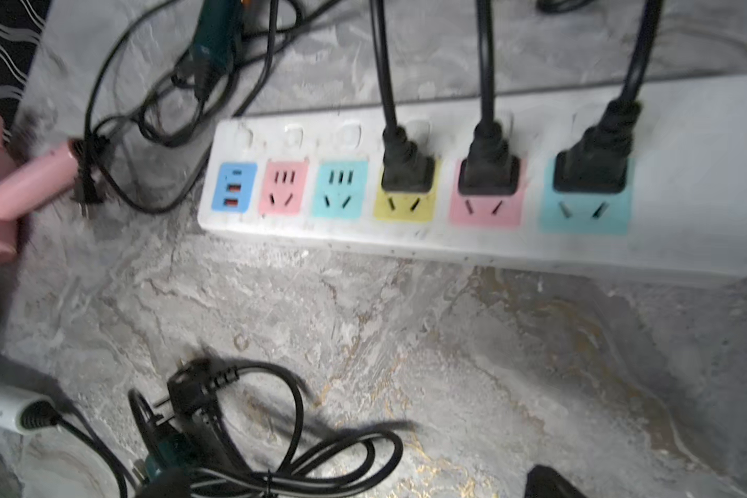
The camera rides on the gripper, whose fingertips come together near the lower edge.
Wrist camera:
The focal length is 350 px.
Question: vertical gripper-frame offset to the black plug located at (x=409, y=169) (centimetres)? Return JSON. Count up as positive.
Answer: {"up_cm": 6.0}

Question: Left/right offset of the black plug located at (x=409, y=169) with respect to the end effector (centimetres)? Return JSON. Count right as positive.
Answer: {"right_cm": 1.8}

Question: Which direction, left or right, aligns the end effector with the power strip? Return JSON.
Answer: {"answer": "left"}

